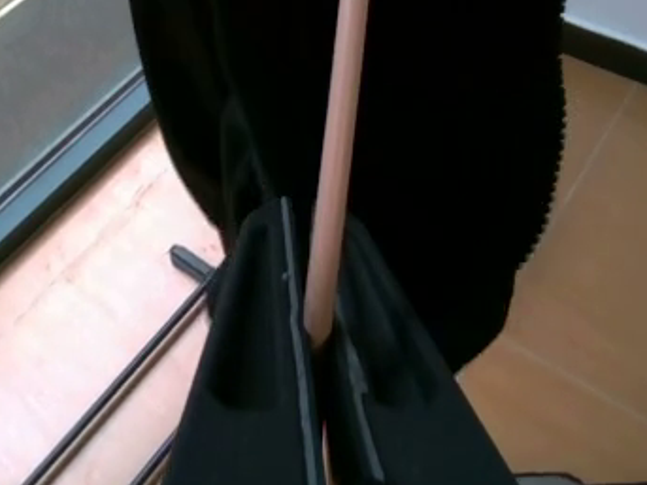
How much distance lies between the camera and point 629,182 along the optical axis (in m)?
1.457

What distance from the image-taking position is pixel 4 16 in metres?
1.145

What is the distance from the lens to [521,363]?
1236 mm

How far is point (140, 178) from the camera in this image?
1465 millimetres

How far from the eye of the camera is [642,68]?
1.576 metres

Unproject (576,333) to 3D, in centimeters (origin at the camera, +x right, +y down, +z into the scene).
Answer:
(49.0, 17.9, 127.2)

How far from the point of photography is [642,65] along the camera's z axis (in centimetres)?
156.8

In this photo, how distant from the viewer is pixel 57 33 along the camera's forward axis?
128.6cm

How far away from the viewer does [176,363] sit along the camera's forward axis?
3.975 feet

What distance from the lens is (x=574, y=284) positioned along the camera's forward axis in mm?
1325

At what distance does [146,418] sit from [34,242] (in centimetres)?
51.6

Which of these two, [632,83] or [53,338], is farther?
[632,83]

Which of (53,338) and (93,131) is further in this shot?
(93,131)

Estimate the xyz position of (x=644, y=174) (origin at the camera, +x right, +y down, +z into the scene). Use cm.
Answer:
(71.3, -15.3, 146.9)

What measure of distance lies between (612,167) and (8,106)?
1.354m

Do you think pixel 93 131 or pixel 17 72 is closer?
pixel 17 72

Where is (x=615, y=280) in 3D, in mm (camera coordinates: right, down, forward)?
(591, 78, 1332)

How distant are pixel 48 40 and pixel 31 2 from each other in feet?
0.315

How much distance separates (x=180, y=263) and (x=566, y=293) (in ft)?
2.636

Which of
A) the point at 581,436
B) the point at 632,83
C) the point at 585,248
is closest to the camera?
the point at 581,436

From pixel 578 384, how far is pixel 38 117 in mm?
1272

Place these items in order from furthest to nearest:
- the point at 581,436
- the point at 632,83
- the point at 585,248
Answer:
the point at 632,83 > the point at 585,248 > the point at 581,436

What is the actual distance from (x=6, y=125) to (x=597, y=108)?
4.540 feet
